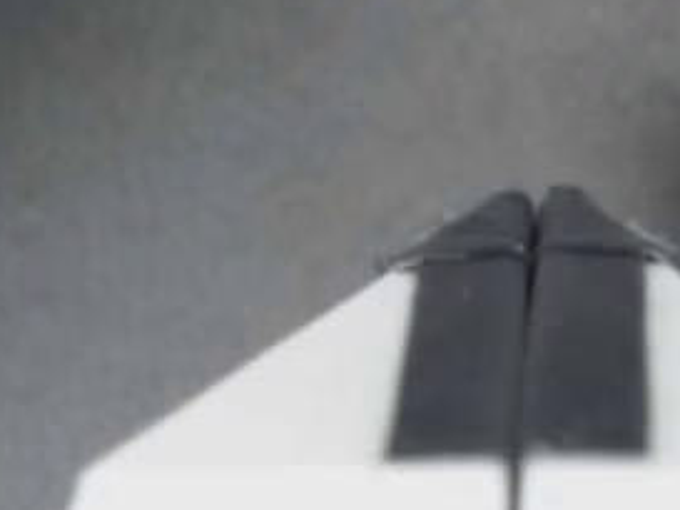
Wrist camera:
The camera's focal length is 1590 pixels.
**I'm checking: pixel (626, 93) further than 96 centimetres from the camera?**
no

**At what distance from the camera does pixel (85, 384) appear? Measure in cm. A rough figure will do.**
40 centimetres

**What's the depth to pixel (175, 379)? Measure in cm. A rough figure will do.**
39 centimetres

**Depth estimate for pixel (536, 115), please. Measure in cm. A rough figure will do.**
40 centimetres

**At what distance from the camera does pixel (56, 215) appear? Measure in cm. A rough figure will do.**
43 centimetres

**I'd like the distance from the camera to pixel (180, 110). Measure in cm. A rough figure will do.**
44 centimetres

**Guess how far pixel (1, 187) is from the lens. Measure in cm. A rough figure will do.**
45 centimetres

